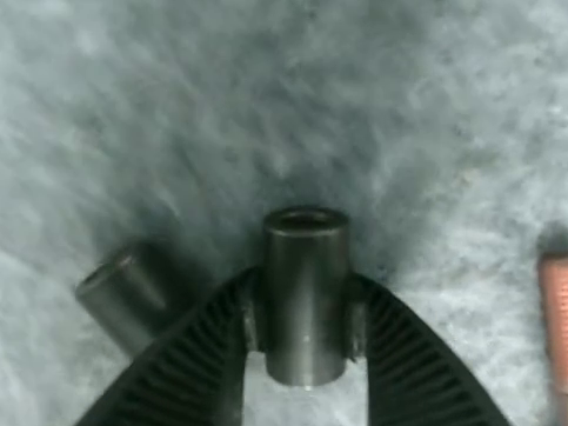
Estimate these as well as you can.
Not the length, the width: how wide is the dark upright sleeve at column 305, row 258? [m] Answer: 0.019 meters
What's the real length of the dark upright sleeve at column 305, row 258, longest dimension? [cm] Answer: Approximately 3.6 centimeters.
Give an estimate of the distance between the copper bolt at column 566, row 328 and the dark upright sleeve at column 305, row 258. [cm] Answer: Roughly 5.7 centimeters.
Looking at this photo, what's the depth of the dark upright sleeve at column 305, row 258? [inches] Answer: Looks like 3.9 inches.
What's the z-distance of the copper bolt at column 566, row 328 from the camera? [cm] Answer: Estimated at 11.1 centimeters.
